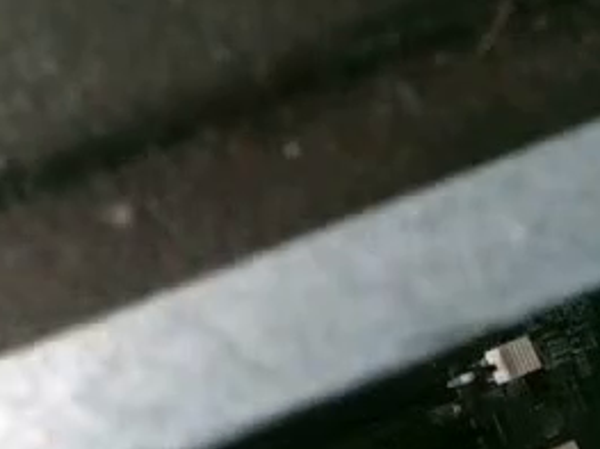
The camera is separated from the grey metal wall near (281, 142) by 3.1 centimetres.
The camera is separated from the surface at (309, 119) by 3.1 centimetres.
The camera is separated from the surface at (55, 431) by 2.9 centimetres.
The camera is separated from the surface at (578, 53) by 3.3 centimetres.
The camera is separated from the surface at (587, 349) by 18.2 centimetres.
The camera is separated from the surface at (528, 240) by 3.1 centimetres.
